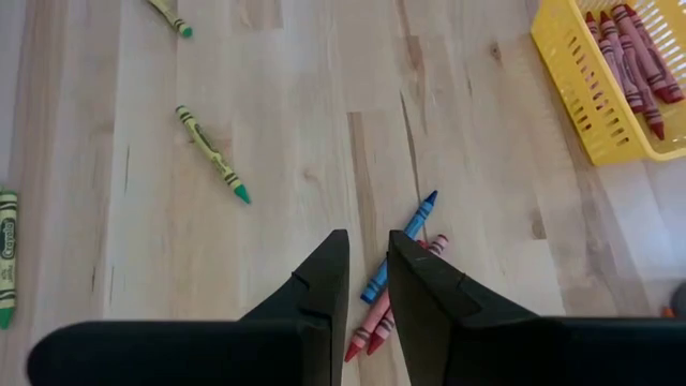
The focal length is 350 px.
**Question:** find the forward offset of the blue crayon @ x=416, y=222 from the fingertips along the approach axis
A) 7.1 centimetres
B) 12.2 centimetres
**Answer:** B

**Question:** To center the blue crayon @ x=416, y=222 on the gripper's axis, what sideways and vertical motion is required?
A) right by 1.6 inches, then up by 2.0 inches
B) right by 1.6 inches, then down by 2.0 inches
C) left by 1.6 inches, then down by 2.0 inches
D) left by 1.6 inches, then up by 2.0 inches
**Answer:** B

